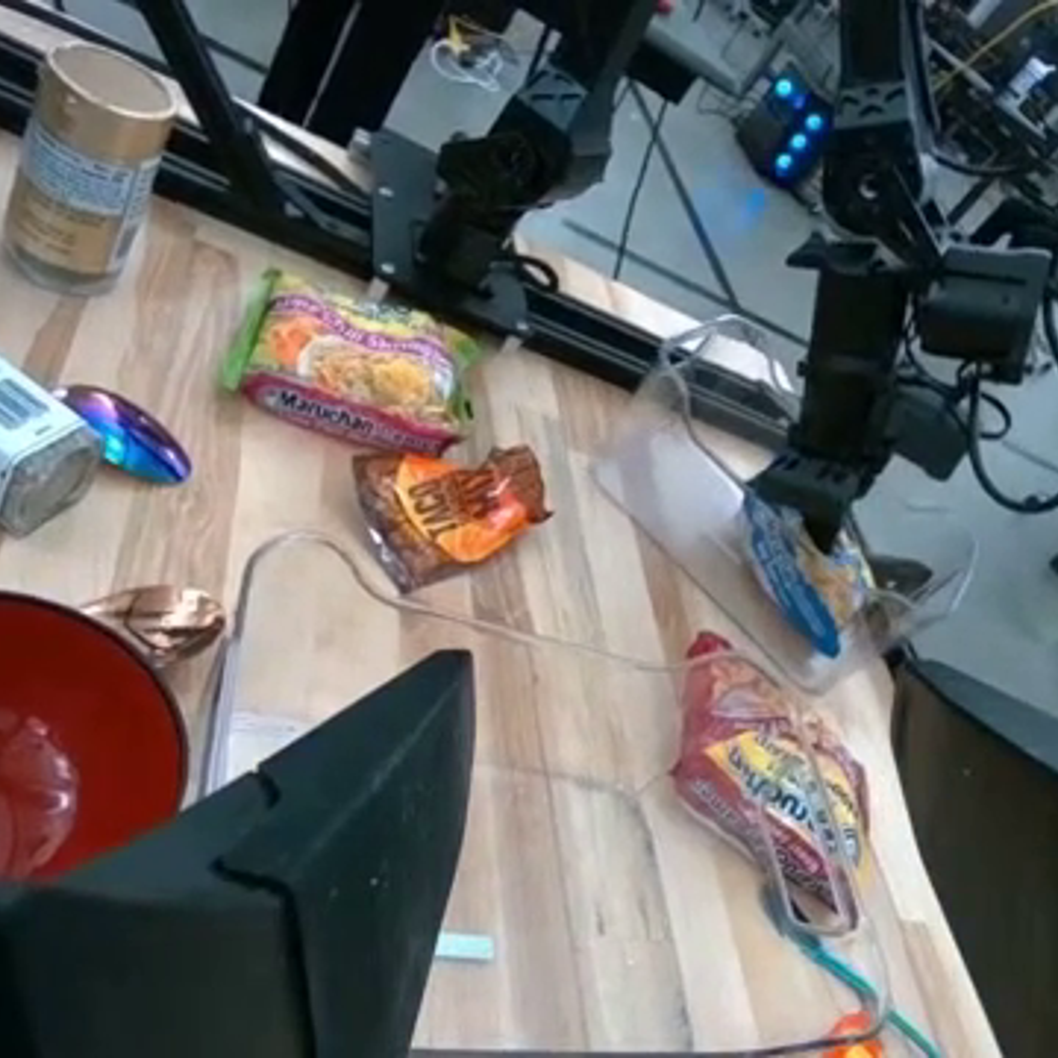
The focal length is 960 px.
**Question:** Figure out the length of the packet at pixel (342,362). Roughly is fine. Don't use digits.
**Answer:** five inches

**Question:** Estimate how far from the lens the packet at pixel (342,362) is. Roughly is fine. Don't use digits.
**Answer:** twenty-one inches

